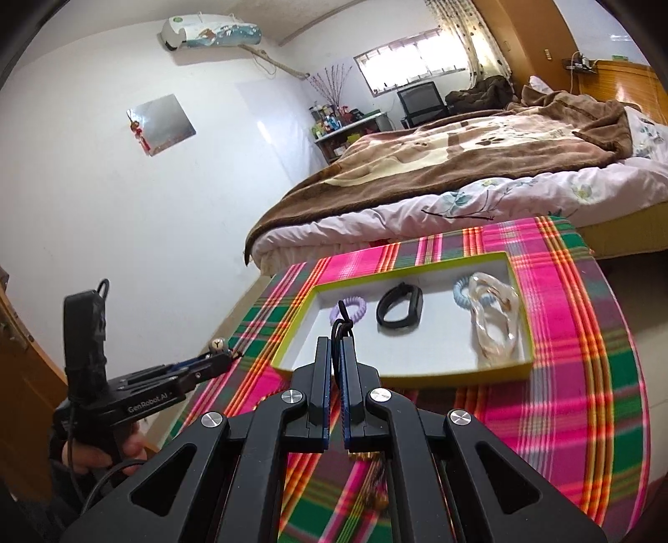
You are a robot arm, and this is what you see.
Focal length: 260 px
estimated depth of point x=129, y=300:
1017 mm
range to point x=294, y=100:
2236 mm
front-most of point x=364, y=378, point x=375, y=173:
Point x=364, y=378
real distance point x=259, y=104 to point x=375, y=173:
1640 mm
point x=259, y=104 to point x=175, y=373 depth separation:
1674 mm
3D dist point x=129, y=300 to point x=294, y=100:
2451 mm
